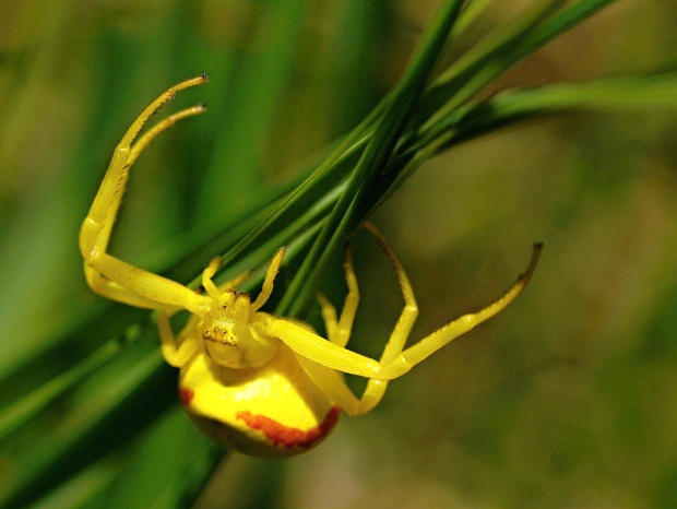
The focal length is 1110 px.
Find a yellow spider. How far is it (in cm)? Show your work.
Position in the image: (253, 344)
Endpoints: (80, 233), (378, 400)
Span in the image = sqrt((378 - 80)^2 + (400 - 233)^2) = 342 px
True span ≈ 1.3 cm
Depth = focal length * true span / span in the image = 1110 * 1.3 / 342 = 4.2 cm
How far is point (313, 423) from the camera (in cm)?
4.5
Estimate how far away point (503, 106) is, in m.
0.037
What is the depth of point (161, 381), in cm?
4.5
